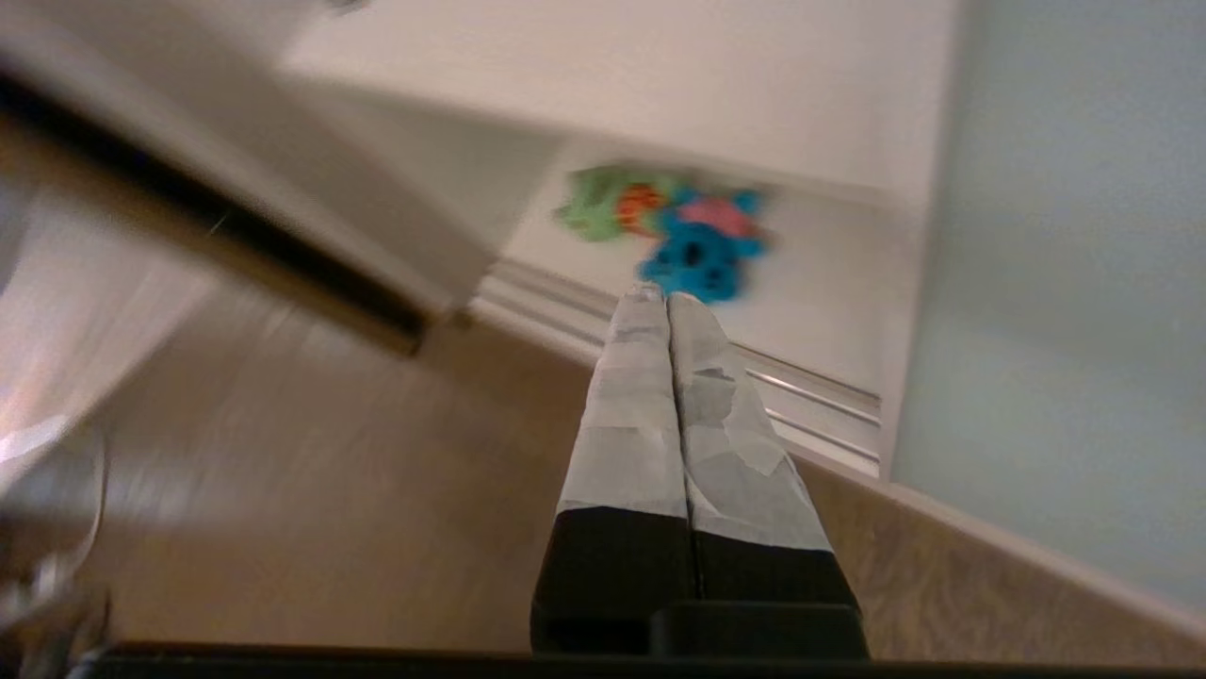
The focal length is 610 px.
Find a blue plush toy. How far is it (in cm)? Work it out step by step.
Location: (692, 265)
Edges: (662, 220), (745, 258)
Size in pixels = √((745 - 662)² + (258 - 220)²) = 91 px
Physical size ≈ 12.9 cm
Distance = focal length · physical size / size in pixels = 610 · 12.9 / 91 = 86.5 cm
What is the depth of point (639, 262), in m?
0.949
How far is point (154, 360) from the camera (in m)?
1.502
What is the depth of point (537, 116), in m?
0.461
